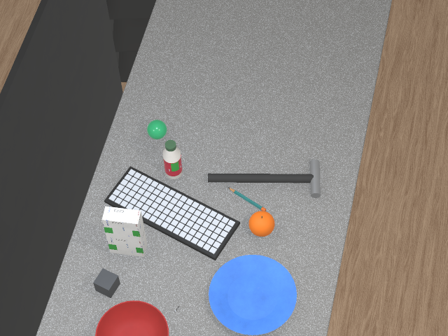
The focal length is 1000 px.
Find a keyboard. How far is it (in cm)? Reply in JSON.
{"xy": [173, 213], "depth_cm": 272.4}
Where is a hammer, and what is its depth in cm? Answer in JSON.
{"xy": [274, 178], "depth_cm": 276.8}
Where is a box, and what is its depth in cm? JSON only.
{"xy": [124, 231], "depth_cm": 256.4}
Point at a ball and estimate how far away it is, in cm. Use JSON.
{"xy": [157, 129], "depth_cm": 283.1}
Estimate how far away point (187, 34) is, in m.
3.081
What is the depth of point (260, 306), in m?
2.584
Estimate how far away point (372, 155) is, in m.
3.842
